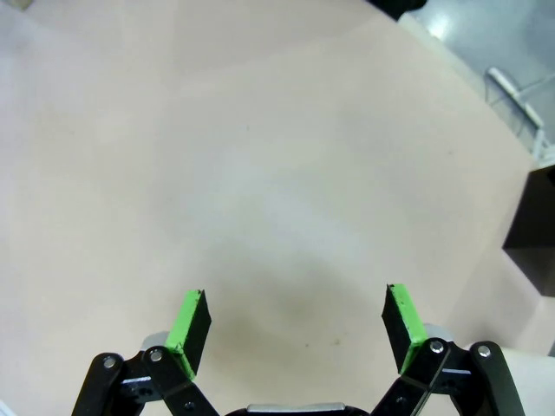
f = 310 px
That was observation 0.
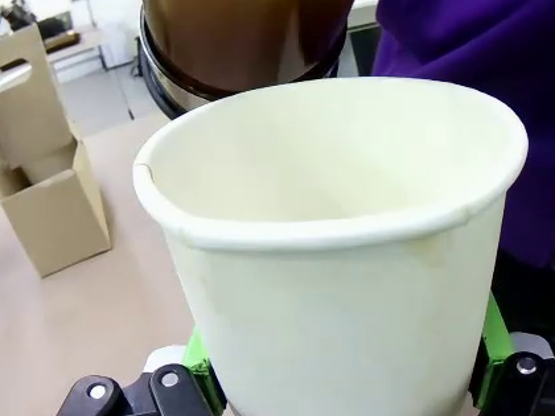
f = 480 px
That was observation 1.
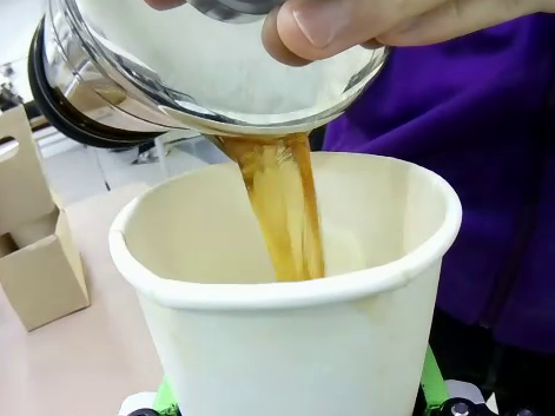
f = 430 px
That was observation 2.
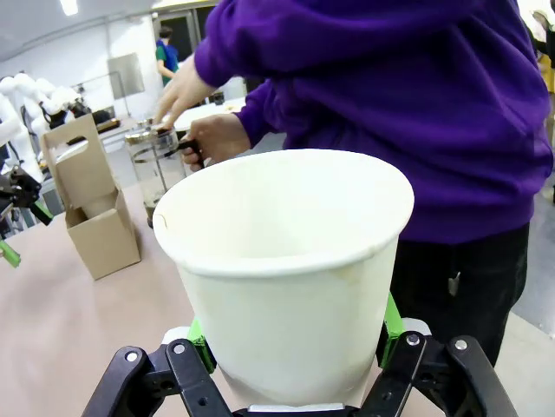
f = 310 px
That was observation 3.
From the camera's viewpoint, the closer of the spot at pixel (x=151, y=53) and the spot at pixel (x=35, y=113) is the spot at pixel (x=35, y=113).
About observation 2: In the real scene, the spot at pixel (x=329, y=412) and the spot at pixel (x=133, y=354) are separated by 323 mm, point to point.
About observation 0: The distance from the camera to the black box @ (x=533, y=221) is 254 mm.
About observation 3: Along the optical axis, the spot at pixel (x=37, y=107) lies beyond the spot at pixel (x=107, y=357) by 1667 mm.
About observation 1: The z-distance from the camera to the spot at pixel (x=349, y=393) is 84 mm.
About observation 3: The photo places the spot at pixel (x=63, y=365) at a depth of 271 mm.
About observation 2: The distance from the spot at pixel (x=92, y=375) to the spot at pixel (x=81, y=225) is 379 mm.
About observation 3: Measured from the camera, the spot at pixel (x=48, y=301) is 377 mm away.
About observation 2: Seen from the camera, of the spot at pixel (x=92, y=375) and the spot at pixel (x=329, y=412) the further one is the spot at pixel (x=92, y=375).
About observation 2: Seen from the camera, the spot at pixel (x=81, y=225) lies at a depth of 658 mm.
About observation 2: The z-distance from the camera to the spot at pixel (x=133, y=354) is 354 mm.
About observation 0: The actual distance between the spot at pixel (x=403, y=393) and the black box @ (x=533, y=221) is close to 301 mm.
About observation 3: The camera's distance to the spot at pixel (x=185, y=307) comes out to 345 mm.
